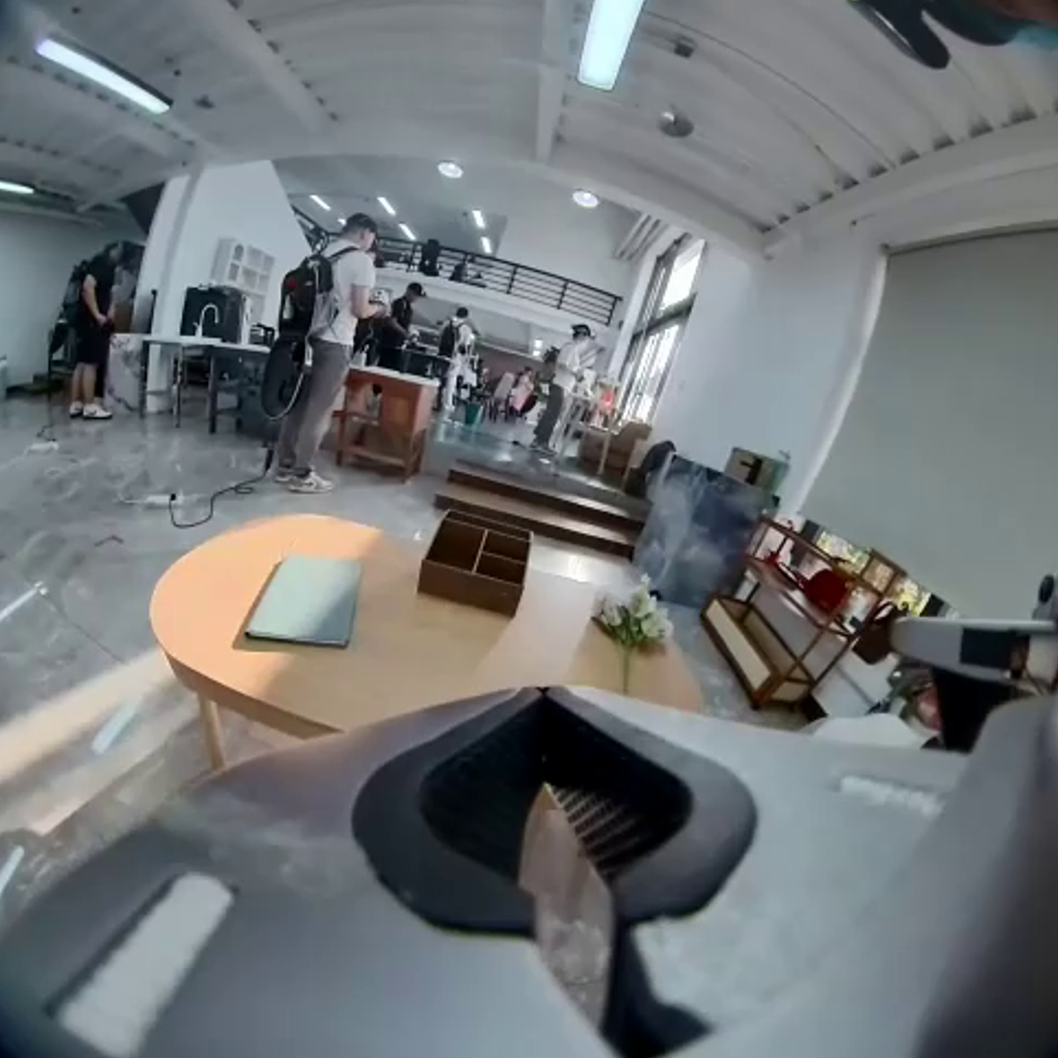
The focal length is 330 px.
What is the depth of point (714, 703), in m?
1.111
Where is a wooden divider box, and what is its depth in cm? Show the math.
Location: (484, 558)
Opposite edges: (429, 547), (524, 575)
Span in the image = √((524 − 429)² + (575 − 547)²) = 99 px
Actual span ≈ 19.8 cm
Distance from the camera = focal length × actual span ÷ span in the image = 330 × 19.8 ÷ 99 = 66.0 cm
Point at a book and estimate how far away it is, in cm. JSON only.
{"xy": [306, 602], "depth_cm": 45.2}
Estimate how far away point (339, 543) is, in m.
0.649
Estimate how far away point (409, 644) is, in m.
0.470
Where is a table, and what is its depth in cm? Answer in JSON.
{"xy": [240, 606], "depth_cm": 40.2}
